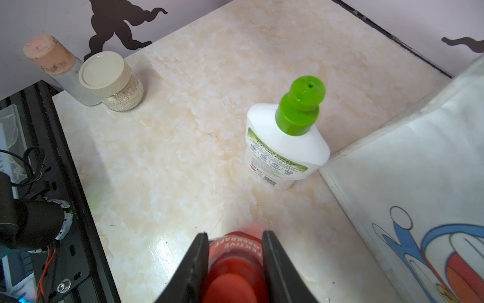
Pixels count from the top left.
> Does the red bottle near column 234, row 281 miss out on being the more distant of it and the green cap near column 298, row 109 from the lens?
Yes
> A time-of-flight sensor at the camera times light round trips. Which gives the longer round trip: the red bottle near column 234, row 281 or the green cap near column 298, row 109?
The green cap
